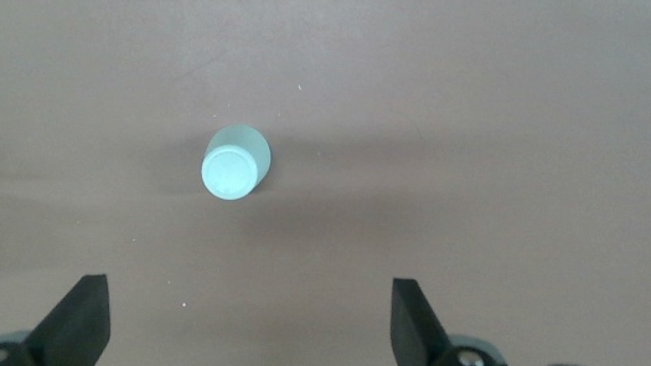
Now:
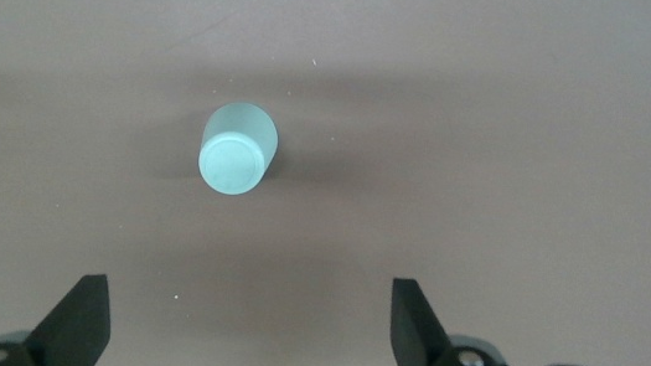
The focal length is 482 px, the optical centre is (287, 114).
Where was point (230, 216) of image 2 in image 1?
[231, 227]
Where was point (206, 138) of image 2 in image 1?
[207, 152]
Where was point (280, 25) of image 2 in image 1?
[270, 57]
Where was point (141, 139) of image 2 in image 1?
[152, 160]
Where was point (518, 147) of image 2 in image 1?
[483, 155]
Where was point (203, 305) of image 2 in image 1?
[209, 312]
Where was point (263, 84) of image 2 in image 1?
[257, 108]
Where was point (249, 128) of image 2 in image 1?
[245, 142]
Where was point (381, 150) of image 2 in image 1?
[362, 163]
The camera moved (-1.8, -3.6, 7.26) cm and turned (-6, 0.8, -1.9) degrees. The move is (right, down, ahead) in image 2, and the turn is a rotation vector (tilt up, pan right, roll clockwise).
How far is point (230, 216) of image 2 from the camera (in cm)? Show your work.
In image 1: (231, 227)
Lens distortion: small
Corrected for the turn = (231, 227) rotated by (6, -0.8, 1.9) degrees = (222, 173)
Disparity in y = 173 − 216 = -43 px
Pixels from centre = 173 − 114 = 59 px
Depth = (focal length × move down − pixels from centre × move ahead) ÷ disparity = (482 × (-3.6) − 59 × 7.26) ÷ (-43) = (-1735.2 − 428.34) ÷ (-43) = -2163.54 ÷ (-43) = 50.3 cm
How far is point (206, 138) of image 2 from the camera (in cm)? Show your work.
In image 1: (207, 152)
Lens distortion: small
Corrected for the turn = (207, 152) rotated by (6, -0.8, 1.9) degrees = (200, 99)
Disparity in y = 99 − 138 = -39 px
Pixels from centre = 99 − 114 = -15 px
Depth = (focal length × move down − pixels from centre × move ahead) ÷ disparity = (482 × (-3.6) − (-15) × 7.26) ÷ (-39) = (-1735.2 − (-108.9)) ÷ (-39) = -1626.3 ÷ (-39) = 41.7 cm
